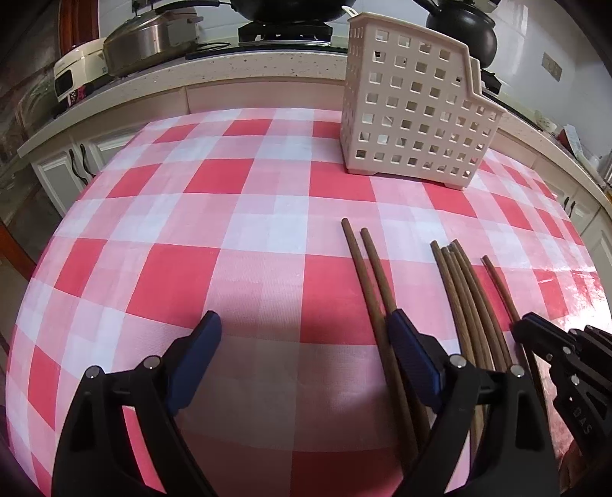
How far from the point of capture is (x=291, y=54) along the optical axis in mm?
237

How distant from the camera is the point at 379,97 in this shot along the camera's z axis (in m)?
0.146

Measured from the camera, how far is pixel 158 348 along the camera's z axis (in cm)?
10.6

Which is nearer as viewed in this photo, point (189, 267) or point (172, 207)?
point (189, 267)

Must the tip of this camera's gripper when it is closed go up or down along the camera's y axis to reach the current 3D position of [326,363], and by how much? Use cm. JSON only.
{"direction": "down", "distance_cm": 2.1}

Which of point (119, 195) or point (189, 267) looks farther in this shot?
point (119, 195)

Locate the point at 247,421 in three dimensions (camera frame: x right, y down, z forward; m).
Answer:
(-0.027, 0.081, 0.089)

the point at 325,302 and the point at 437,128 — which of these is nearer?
the point at 325,302

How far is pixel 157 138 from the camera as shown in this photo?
262 mm

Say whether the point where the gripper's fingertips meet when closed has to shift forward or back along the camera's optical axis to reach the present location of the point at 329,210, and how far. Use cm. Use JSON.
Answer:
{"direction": "forward", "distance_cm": 4.6}

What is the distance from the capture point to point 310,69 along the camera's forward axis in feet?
0.839

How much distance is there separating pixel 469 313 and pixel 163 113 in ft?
1.654

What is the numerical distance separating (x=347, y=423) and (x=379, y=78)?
0.714 ft

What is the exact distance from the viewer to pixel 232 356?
0.109 meters

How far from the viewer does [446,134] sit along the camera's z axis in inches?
6.38

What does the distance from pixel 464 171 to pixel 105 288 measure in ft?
1.083

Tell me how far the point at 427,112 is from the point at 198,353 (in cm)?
22.3

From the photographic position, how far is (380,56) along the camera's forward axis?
0.118m

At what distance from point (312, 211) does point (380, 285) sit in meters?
0.074

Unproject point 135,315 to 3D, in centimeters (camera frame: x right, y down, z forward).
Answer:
(-10.6, 4.0, 11.6)

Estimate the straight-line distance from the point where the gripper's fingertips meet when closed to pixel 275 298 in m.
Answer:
0.019

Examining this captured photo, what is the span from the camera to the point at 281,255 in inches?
5.86

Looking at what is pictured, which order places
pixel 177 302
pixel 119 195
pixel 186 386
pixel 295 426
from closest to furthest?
pixel 186 386 < pixel 295 426 < pixel 177 302 < pixel 119 195

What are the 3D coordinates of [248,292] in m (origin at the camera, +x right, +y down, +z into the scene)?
(-0.033, 0.024, 0.132)

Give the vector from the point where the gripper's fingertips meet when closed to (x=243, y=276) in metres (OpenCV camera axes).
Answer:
(-0.037, -0.020, 0.008)

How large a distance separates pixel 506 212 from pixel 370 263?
0.208m

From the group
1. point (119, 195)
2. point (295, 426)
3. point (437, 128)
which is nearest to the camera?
point (295, 426)
